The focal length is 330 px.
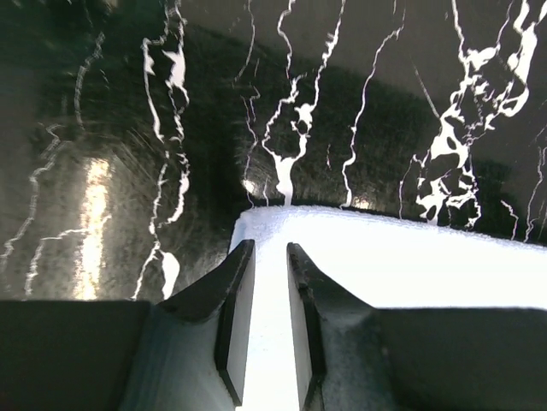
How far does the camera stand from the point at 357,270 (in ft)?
0.64

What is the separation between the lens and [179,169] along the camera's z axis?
0.16m

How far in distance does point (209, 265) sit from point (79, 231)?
0.213 feet

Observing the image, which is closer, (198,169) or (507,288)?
(198,169)

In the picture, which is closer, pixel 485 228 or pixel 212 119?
pixel 212 119

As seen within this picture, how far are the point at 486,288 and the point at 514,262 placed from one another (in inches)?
1.04

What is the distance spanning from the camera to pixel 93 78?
145 mm

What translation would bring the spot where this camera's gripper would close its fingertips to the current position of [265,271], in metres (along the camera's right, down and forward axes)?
(-0.003, 0.015, 0.030)

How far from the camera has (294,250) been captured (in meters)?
0.13

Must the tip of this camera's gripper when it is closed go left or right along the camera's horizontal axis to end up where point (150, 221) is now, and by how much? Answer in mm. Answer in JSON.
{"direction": "left", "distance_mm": 60}

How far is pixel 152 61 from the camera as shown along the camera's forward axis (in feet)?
0.49

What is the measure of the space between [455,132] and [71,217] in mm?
213

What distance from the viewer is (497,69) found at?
193 mm

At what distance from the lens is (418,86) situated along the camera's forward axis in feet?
0.60

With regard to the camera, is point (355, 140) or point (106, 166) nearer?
point (106, 166)

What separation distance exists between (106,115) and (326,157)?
109mm

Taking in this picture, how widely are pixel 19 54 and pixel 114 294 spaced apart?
4.56 inches

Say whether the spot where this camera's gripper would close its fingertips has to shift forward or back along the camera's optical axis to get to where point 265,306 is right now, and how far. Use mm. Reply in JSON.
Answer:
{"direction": "forward", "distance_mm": 36}

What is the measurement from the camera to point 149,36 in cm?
14.7

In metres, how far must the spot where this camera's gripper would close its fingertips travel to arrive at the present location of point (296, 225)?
0.04

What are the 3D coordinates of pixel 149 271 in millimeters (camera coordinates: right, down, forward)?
(-65, 33, 172)

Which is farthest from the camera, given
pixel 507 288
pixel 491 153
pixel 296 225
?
pixel 507 288

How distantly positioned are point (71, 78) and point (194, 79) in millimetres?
52

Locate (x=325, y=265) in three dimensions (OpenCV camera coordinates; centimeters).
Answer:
(2.9, 3.2, 19.0)

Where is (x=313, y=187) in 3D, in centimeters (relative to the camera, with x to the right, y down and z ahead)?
(2.1, -1.1, 18.3)

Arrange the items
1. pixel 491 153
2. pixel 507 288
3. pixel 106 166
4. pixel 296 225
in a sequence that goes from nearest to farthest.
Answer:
pixel 106 166, pixel 296 225, pixel 491 153, pixel 507 288

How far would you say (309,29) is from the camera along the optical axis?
0.533 ft
